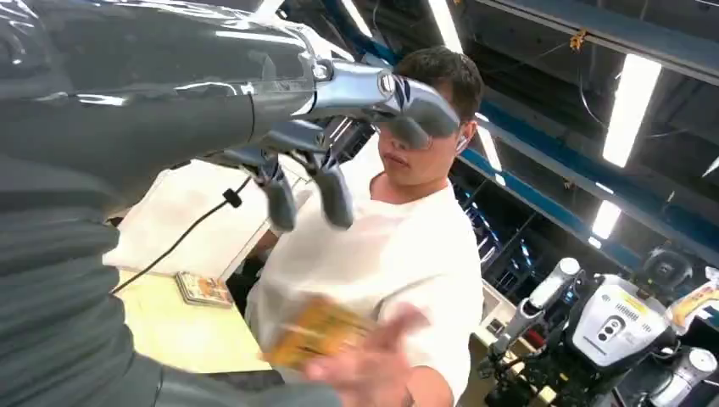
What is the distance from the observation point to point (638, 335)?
4.933 ft

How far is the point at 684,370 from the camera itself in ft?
4.726

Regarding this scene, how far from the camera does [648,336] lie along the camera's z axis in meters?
1.492
